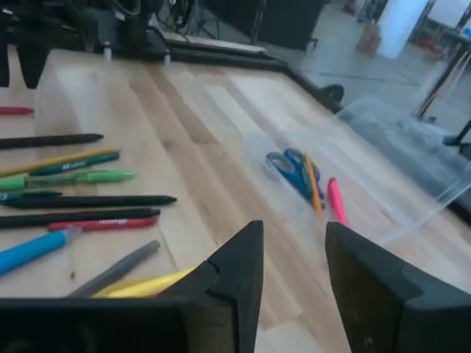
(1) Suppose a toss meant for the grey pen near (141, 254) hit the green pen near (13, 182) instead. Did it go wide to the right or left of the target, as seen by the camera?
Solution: Left
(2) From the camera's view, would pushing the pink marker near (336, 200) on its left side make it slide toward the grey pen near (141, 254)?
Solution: No
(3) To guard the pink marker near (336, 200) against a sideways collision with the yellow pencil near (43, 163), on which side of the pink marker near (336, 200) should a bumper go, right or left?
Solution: Left
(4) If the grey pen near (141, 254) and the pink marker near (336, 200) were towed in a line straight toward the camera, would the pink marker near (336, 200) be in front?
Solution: No
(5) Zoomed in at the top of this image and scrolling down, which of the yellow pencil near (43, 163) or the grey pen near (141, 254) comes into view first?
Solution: The yellow pencil
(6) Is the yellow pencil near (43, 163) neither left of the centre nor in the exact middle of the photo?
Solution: No
